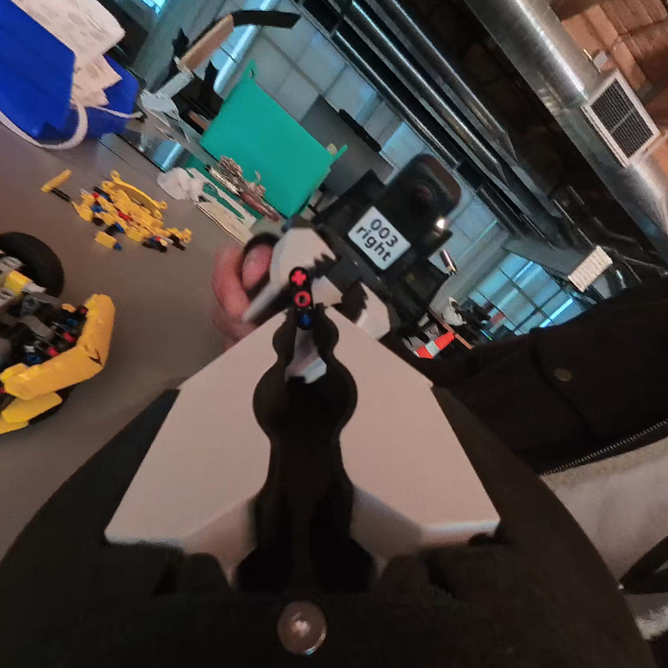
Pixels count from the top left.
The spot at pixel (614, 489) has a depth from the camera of 30.6cm.
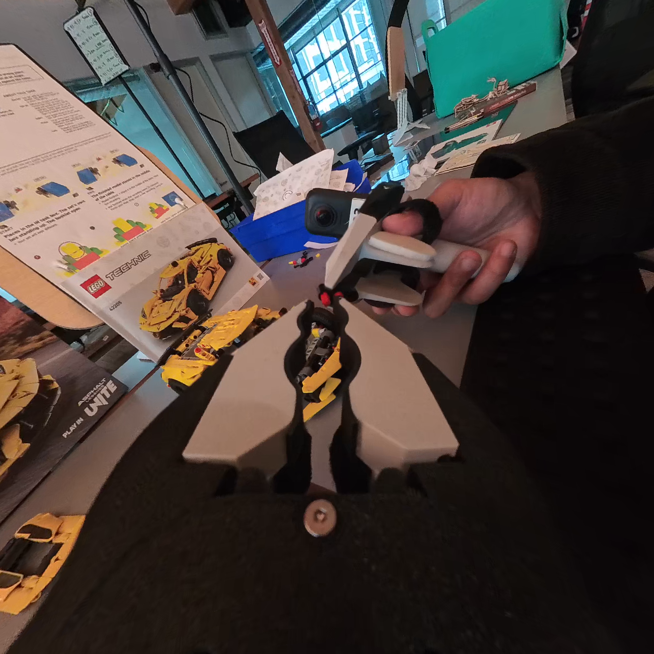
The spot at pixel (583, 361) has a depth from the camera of 16.2cm.
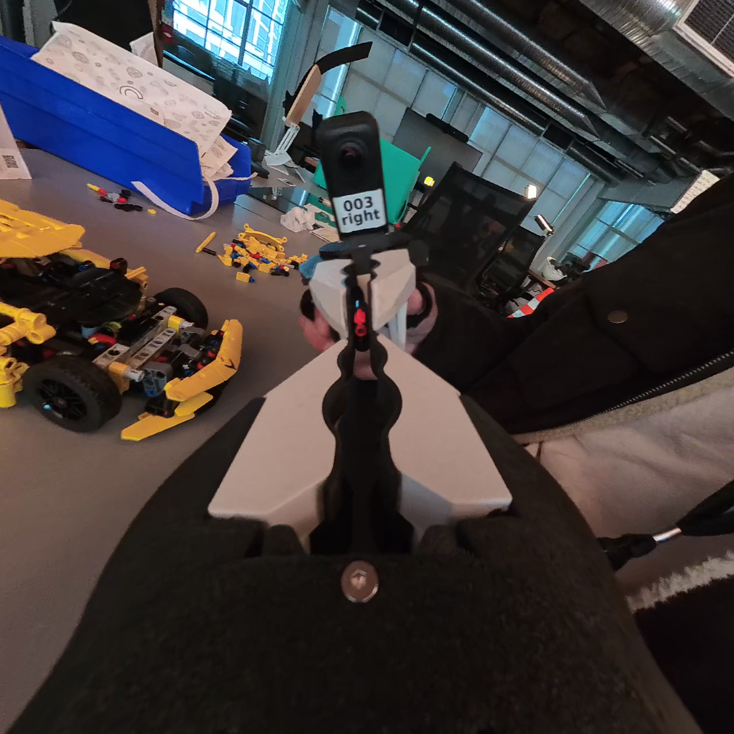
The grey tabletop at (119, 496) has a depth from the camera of 15.8cm.
